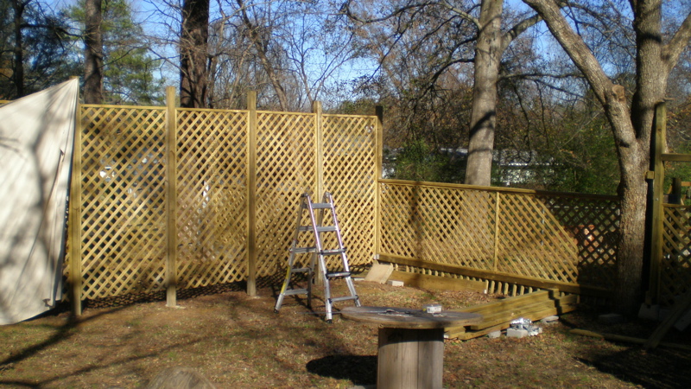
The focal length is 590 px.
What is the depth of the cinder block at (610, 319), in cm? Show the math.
Edge pixels: (598, 319), (623, 317)
Real size: about 25.2 cm
Apparent size = sqrt((623 - 598)^2 + (319 - 317)^2) = 25 px
Distance from the camera = focal length * real size / apparent size = 590 * 25.2 / 25 = 594.7 cm
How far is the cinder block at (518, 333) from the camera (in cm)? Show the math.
Edge pixels: (506, 332), (528, 334)
Real size: about 21.0 cm
Apparent size = sqrt((528 - 506)^2 + (334 - 332)^2) = 22 px
Distance from the camera = focal length * real size / apparent size = 590 * 21.0 / 22 = 563.2 cm
